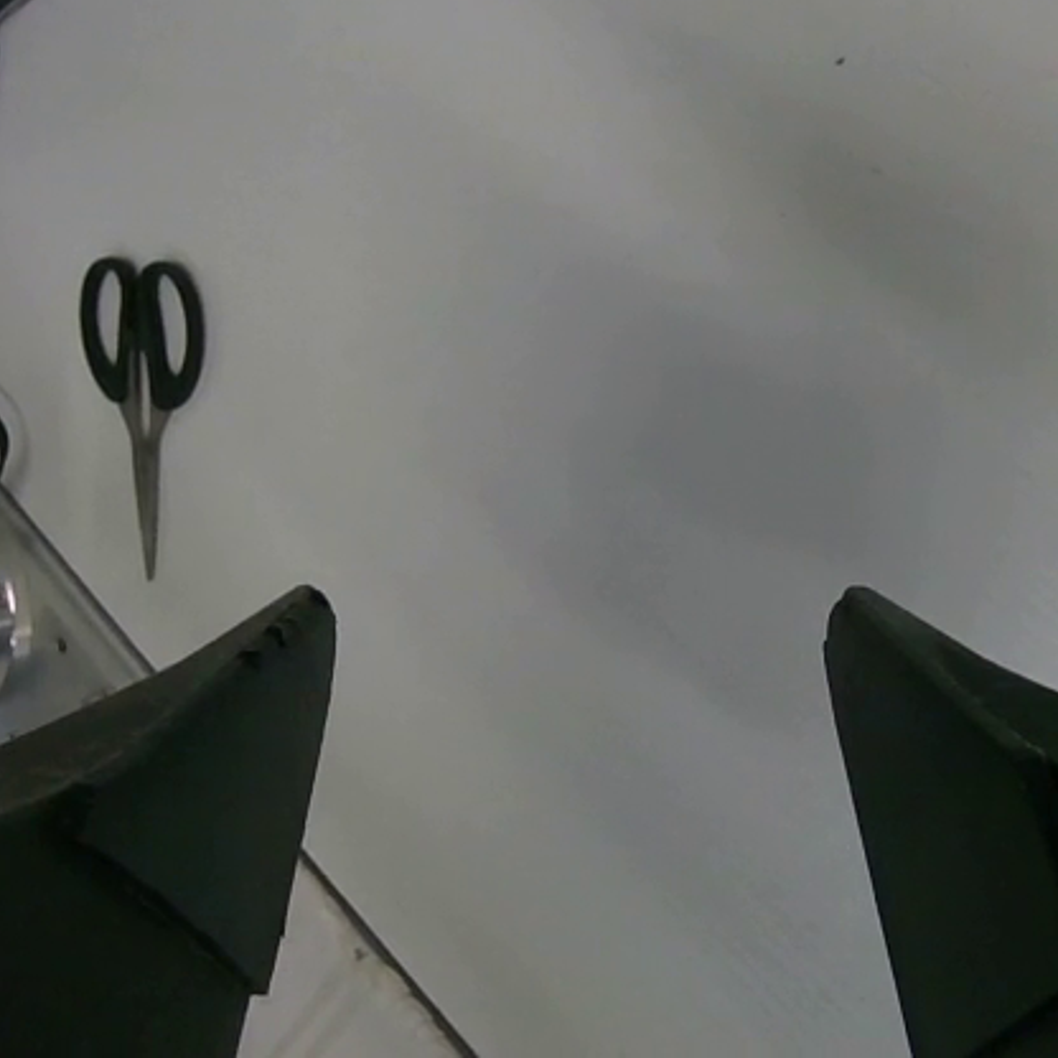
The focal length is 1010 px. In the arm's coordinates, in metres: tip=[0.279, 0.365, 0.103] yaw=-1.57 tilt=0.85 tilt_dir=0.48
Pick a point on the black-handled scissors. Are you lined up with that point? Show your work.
Black-handled scissors: pixel (136, 372)
Spot straight below the gripper: (790, 497)
Error right in the image ≈ -0.236 m
Error up in the image ≈ 0.031 m
Image right, in the arm's axes = (cos(yaw), sin(yaw)) = (cos(-1.57), sin(-1.57)) = (0.001, -1.000)
Image up, in the arm's axes = (-sin(yaw), cos(yaw)) = (1.000, 0.001)
Move = error right · image right + error up · image up = -0.236 · (0.001, -1.000) + 0.031 · (1.000, 0.001) = (0.031, 0.236) m
New position = tip + move = (0.279, 0.365) + (0.031, 0.236) = (0.310, 0.601) m
Distance to move = √(0.031² + 0.236²) = 0.238 m
Lined up (within 0.02 m)? 0.238 ≥ 0.02, so no
